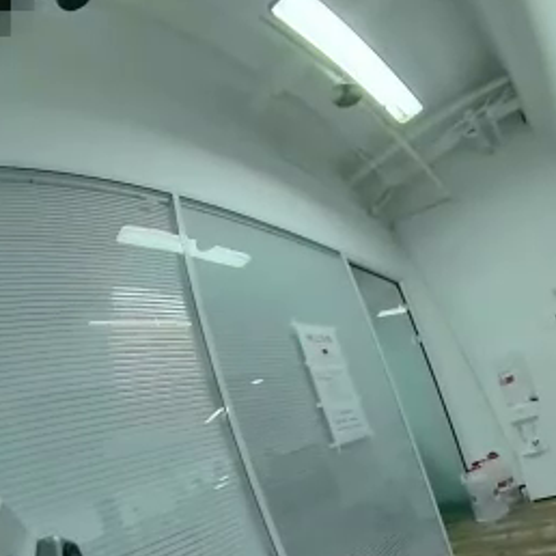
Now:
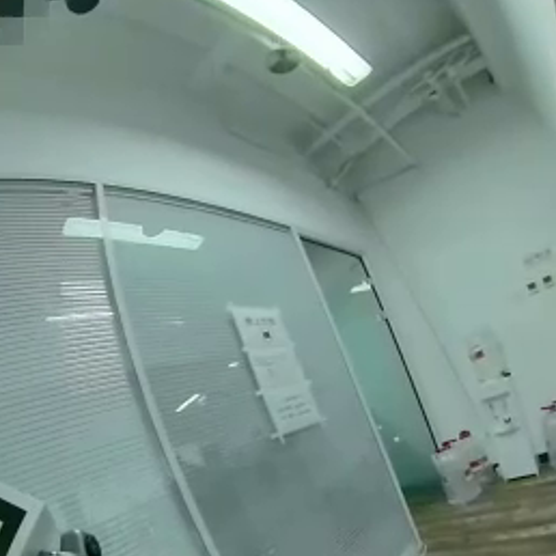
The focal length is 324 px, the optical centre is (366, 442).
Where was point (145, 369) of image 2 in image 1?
[224, 377]
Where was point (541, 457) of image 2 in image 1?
out of view
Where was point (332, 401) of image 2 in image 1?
[379, 418]
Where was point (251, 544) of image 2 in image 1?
[310, 547]
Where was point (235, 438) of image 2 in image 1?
[297, 447]
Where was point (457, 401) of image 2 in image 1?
[487, 424]
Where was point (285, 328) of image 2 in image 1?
[340, 346]
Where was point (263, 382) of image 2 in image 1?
[323, 395]
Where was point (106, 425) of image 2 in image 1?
[185, 425]
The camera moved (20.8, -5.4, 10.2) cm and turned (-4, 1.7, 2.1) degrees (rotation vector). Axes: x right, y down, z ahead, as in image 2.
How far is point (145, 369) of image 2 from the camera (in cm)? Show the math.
In image 1: (224, 377)
Lens distortion: too large to triangulate
Depth by eye ~ 107.3 cm
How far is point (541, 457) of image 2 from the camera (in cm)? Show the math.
In image 1: out of view, so can't triangulate
Depth by eye ~ 266.5 cm
